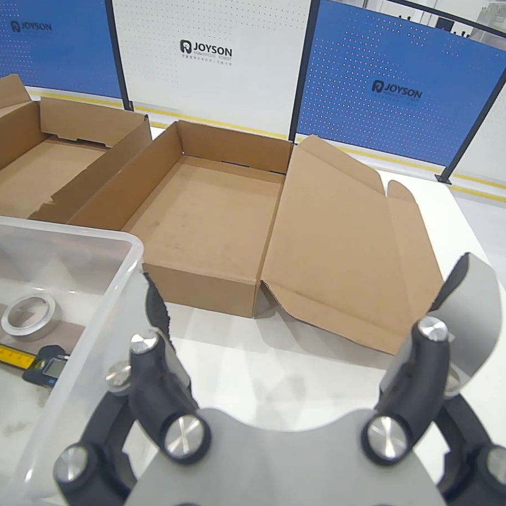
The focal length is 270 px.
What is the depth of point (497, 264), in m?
1.675
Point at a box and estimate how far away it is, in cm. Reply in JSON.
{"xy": [227, 217], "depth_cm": 41.1}
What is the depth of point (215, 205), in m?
0.423
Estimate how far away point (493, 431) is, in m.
0.264
